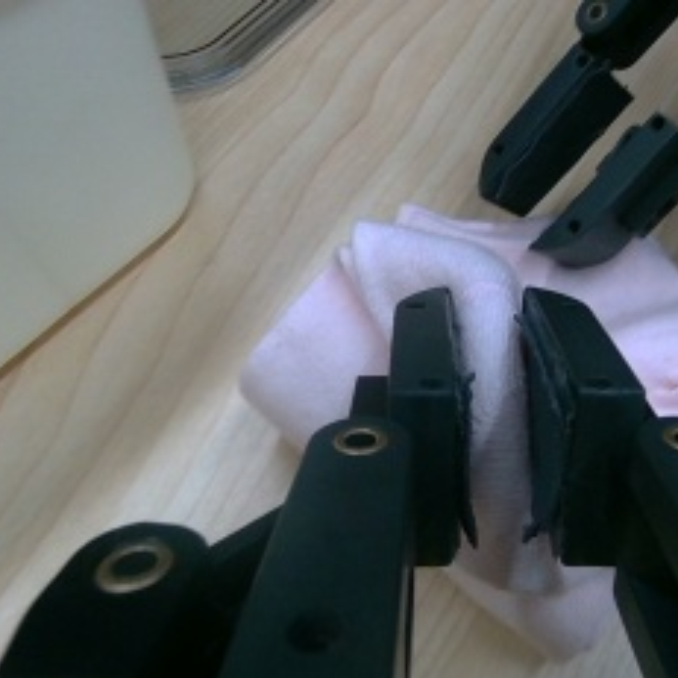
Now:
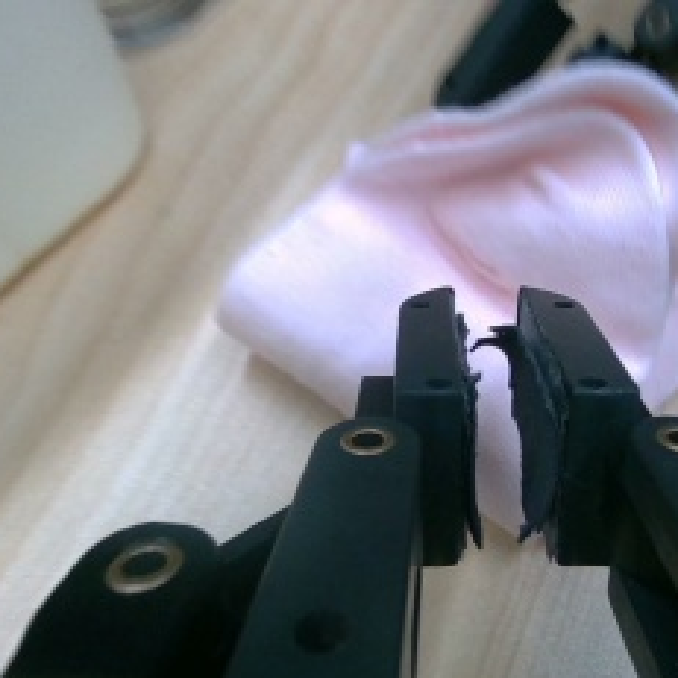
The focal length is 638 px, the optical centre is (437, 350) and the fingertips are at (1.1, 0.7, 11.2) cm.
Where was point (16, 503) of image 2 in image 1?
[49, 554]
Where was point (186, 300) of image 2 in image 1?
[227, 352]
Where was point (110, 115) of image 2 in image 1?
[164, 164]
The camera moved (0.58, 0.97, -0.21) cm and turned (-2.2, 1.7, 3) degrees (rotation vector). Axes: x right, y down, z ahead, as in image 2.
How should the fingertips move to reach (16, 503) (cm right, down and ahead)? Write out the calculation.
Same point in image 1: (49, 554)
Lens distortion: small
Corrected for the turn = (49, 554) rotated by (2.2, -1.7, -3) degrees = (38, 551)
Parallax in y = 551 - 503 = 48 px
Pixels from centre = 551 - 350 = 201 px
Depth = (focal length * move down - pixels from centre * move ahead) / parallax = (638 * 0.97 - 201 * (-0.21)) / 48 = (618.86 - (-42.21)) / 48 = 661.07 / 48 = 13.8 cm
Right of the camera = (x - centre x) * depth / focal length = (16 - 437) * 13.8 / 638 = -9.1 cm
Down from the camera = (y - centre y) * depth / focal length = (503 - 350) * 13.8 / 638 = 3.3 cm
Offset = (right, down, depth) - fingertips = (-9.1, 3.3, 13.8) - (1.1, 0.7, 11.2) = (-10.2, 2.6, 2.6) cm
Between the fingers? no
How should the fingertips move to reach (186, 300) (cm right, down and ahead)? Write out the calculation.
Same point in image 1: (227, 352)
Lens distortion: small
Corrected for the turn = (227, 352) rotated by (2.2, -1.7, -3) degrees = (206, 339)
Parallax in y = 339 - 300 = 39 px
Pixels from centre = 339 - 350 = -11 px
Depth = (focal length * move down - pixels from centre * move ahead) / parallax = (638 * 0.97 - (-11) * (-0.21)) / 39 = (618.86 - 2.31) / 39 = 616.55 / 39 = 15.8 cm
Right of the camera = (x - centre x) * depth / focal length = (186 - 437) * 15.8 / 638 = -6.2 cm
Down from the camera = (y - centre y) * depth / focal length = (300 - 350) * 15.8 / 638 = -1.2 cm
Offset = (right, down, depth) - fingertips = (-6.2, -1.2, 15.8) - (1.1, 0.7, 11.2) = (-7.3, -1.9, 4.6) cm
Between the fingers? no
